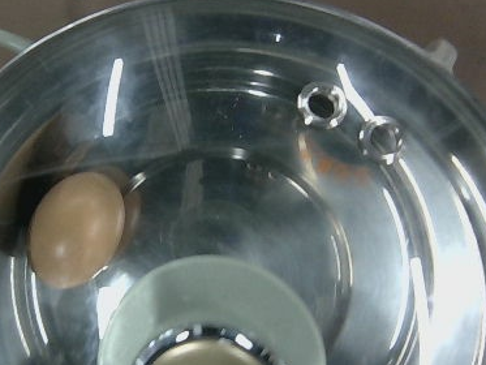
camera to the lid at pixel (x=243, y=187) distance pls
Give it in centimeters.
Its depth is about 30.1 centimeters.

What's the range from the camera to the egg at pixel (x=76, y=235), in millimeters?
Somewhere near 278 millimeters.

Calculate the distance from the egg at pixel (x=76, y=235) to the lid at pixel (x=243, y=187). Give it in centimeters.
About 8.5 centimeters, straight-line.

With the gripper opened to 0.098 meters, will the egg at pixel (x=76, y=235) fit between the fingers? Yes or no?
Yes.

